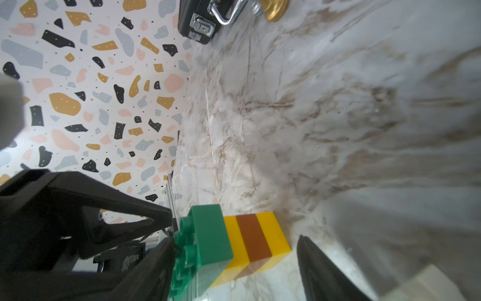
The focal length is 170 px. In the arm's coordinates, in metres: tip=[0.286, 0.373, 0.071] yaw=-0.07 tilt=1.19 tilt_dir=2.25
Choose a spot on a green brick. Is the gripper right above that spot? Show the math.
Green brick: at (211, 234)
Spot straight below the gripper: (238, 245)
Offset right in the picture ≈ -0.007 m
Offset up in the picture ≈ 0.005 m
Picture right, in the arm's axes = (cos(yaw), sin(yaw)) = (cos(-0.07), sin(-0.07)) = (0.998, -0.070)
Picture up, in the arm's axes = (-sin(yaw), cos(yaw)) = (0.070, 0.998)
Move = offset right × picture right + offset up × picture up = -0.007 × (0.998, -0.070) + 0.005 × (0.070, 0.998) = (-0.007, 0.005) m
New position = tip + move = (0.286, 0.373) + (-0.007, 0.005) = (0.279, 0.378) m
Length of the move = √((-0.007)² + 0.005²) = 0.009 m
Lined up (within 0.02 m)? 0.009 < 0.02, so yes
